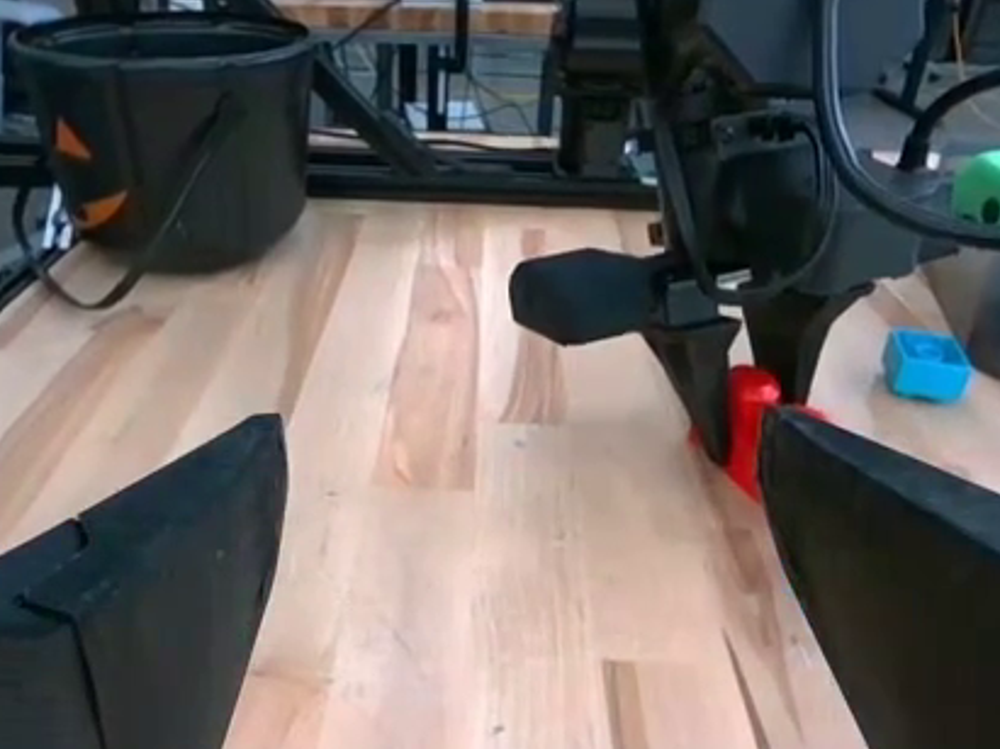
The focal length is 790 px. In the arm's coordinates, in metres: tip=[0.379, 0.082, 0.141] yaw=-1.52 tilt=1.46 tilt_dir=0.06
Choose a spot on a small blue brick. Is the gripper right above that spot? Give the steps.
Small blue brick: at (925, 363)
Going straight down, the gripper lands: below the picture
Offset right in the picture ~ 0.215 m
Offset up in the picture ~ 0.252 m
Picture right, in the arm's axes = (cos(yaw), sin(yaw)) = (cos(-1.52), sin(-1.52)) = (0.051, -0.999)
Picture up, in the arm's axes = (-sin(yaw), cos(yaw)) = (0.999, 0.051)
Move = offset right * picture right + offset up * picture up = 0.215 * (0.051, -0.999) + 0.252 * (0.999, 0.051) = (0.263, -0.202) m
Goal = tip + move = (0.379, 0.082) + (0.263, -0.202) = (0.642, -0.120) m
Distance to move = sqrt(0.263**2 + (-0.202)**2) = 0.332 m
Lined up (within 0.02 m)? 0.332 >= 0.02, so no
